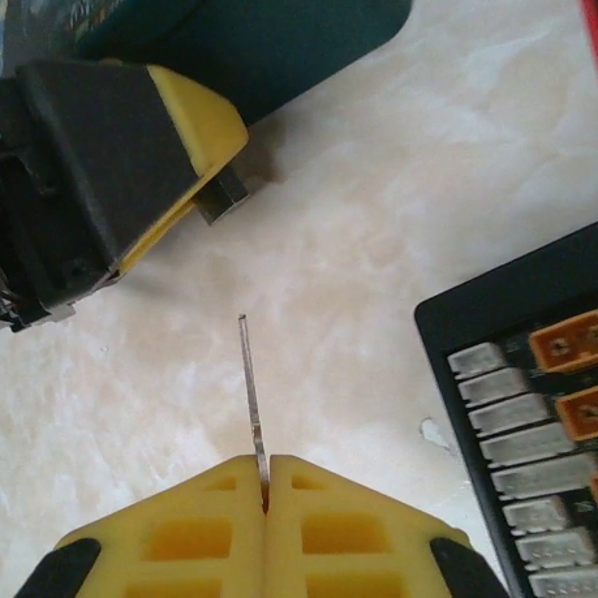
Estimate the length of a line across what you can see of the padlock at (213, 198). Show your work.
True size ≈ 1.9 cm
Opposite edges: (199, 210), (240, 178)
Apparent size = √((240 − 199)² + (210 − 178)²) = 52 px
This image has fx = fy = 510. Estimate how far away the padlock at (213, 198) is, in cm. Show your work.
Distance = focal length × true size / apparent size = 510 × 1.9 / 52 = 18.6 cm
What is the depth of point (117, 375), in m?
0.256
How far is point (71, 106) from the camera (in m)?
0.132
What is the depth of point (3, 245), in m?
0.131
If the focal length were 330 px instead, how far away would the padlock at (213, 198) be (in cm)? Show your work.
Distance = focal length × true size / apparent size = 330 × 1.9 / 52 = 12.1 cm
